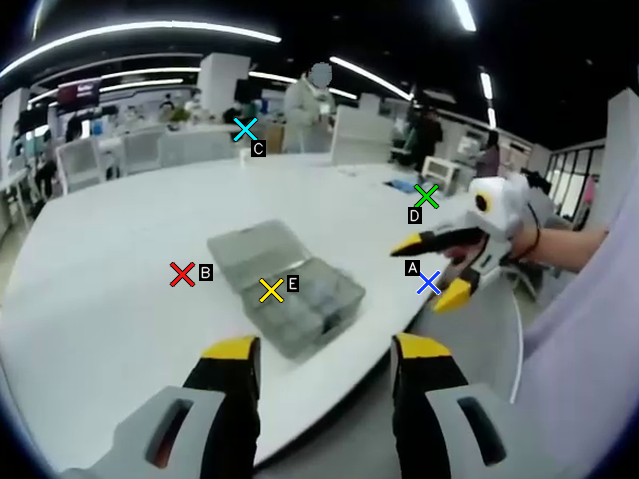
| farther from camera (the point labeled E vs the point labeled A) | The point labeled A |
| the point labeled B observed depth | 38.2 cm |
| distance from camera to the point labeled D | 113.3 cm |
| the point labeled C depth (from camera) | 271.9 cm |
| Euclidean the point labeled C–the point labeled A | 299.3 cm |
